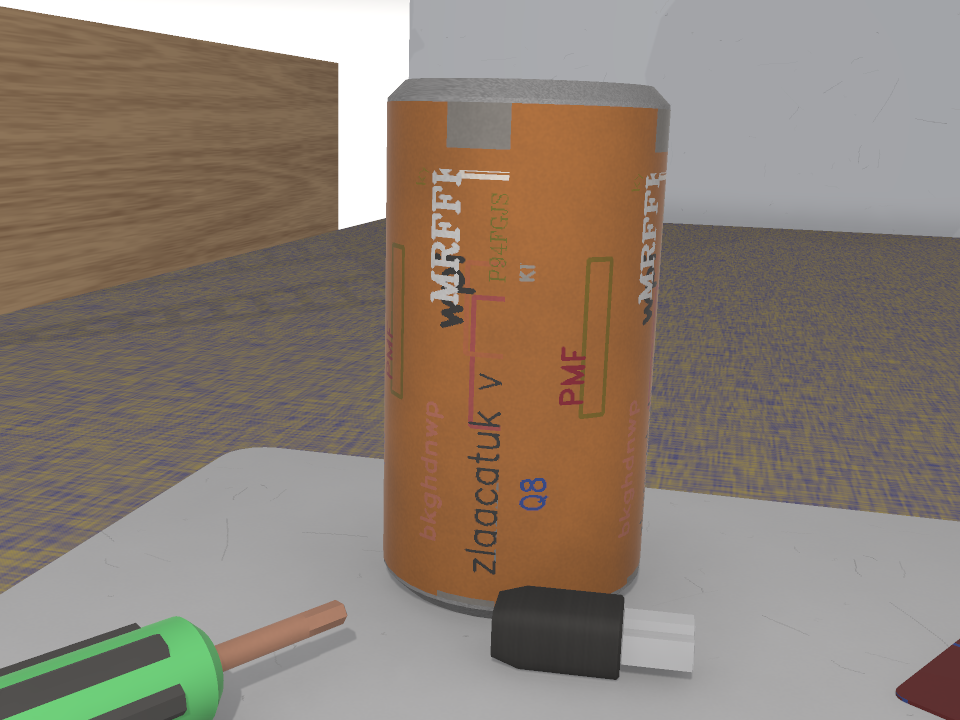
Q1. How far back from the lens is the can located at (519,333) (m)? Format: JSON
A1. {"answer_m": 0.223}

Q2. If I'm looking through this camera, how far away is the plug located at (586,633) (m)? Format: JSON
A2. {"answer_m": 0.214}

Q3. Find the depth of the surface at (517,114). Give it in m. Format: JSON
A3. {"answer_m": 0.213}

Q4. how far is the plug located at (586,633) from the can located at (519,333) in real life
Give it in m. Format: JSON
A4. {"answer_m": 0.064}

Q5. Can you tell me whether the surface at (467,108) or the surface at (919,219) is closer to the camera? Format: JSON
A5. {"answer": "surface at (467,108)"}

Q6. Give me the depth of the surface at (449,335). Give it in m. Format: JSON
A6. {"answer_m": 0.228}

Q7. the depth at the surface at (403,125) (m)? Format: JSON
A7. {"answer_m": 0.228}

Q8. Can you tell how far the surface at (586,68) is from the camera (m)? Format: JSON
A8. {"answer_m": 1.258}

